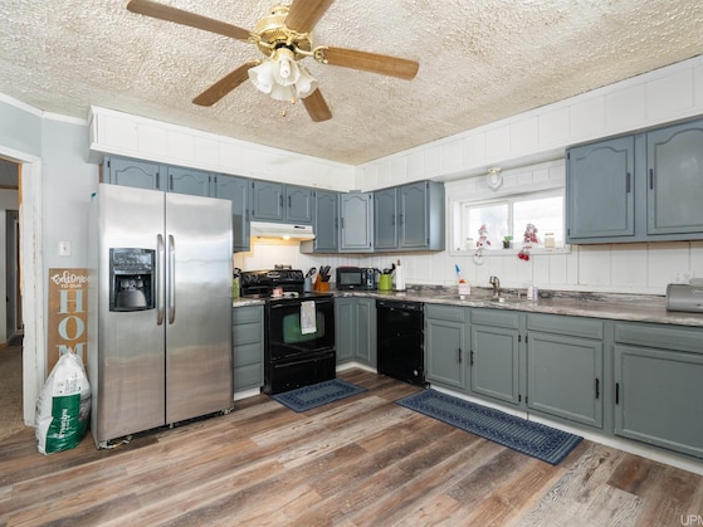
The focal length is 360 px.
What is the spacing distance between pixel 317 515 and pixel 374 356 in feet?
7.32

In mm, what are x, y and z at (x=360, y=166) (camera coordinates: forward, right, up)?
(4598, 112, 1231)

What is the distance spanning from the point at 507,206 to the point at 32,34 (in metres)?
3.76

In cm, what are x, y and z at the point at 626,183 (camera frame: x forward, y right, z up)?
(251, 191, 56)

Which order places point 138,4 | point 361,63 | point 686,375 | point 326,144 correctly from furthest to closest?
point 326,144, point 686,375, point 361,63, point 138,4

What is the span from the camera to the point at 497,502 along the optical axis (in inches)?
73.1

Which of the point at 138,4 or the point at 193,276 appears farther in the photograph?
the point at 193,276

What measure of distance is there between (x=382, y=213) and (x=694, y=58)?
279 centimetres

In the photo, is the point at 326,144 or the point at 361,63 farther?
the point at 326,144

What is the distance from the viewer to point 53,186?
118 inches

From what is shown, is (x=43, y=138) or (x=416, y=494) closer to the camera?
(x=416, y=494)

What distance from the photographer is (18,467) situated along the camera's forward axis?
2.20m

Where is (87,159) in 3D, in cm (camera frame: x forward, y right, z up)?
(310, -227, 90)

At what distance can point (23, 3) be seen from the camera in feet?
5.63

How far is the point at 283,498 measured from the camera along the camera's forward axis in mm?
1893

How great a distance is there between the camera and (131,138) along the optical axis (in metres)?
2.96

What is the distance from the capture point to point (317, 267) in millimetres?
4726

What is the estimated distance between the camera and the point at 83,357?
3.07 m

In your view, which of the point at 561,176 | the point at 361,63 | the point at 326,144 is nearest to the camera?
the point at 361,63

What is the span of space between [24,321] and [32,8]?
2.27 metres

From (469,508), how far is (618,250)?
221 centimetres

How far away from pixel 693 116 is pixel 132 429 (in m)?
4.16

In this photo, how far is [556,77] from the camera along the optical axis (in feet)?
8.03
